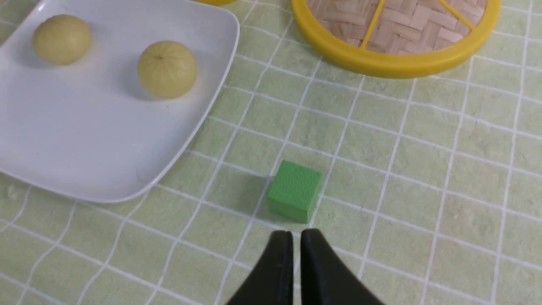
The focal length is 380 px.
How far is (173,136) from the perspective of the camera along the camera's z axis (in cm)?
35.5

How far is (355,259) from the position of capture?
30.0 cm

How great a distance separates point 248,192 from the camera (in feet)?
1.087

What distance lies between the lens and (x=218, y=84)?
0.370m

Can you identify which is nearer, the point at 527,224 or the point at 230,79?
the point at 527,224

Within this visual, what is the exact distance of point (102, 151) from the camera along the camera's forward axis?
0.353 meters

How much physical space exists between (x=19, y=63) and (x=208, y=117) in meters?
0.216

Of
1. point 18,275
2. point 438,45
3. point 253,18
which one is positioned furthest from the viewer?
point 253,18

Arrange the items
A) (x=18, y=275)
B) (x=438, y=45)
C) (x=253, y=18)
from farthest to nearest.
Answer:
(x=253, y=18) > (x=438, y=45) > (x=18, y=275)

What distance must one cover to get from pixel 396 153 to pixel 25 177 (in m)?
0.326

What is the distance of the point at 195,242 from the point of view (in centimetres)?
31.2

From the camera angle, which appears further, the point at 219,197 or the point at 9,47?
the point at 9,47

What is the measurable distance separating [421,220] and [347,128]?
0.342ft

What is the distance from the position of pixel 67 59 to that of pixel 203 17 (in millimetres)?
143

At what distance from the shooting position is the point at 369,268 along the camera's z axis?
0.297 metres

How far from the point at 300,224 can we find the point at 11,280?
233 millimetres

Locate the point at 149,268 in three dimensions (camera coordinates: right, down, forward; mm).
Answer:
(-102, 86, 304)

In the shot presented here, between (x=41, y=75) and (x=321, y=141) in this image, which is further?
(x=41, y=75)

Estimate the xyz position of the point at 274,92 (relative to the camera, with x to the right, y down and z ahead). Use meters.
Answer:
(-0.004, -0.066, 0.380)

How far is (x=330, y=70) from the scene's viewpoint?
39.0cm

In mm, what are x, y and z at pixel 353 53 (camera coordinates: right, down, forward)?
(73, -105, 380)

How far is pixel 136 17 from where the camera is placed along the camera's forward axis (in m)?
0.431

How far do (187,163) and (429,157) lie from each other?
0.215 meters
